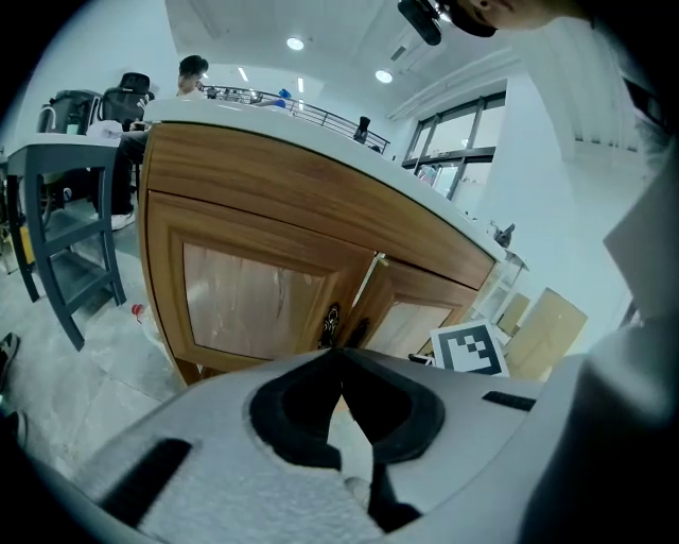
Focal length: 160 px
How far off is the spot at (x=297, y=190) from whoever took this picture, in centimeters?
Approximately 13.9 centimeters.

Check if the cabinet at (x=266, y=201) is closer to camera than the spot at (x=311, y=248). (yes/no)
Yes

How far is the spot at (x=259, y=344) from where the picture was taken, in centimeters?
Approximately 22.0 centimeters.

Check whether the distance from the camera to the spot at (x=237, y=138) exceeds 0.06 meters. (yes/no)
Yes

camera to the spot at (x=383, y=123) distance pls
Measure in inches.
Depth: 175.3 inches.

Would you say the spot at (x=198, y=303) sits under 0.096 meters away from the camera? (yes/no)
No

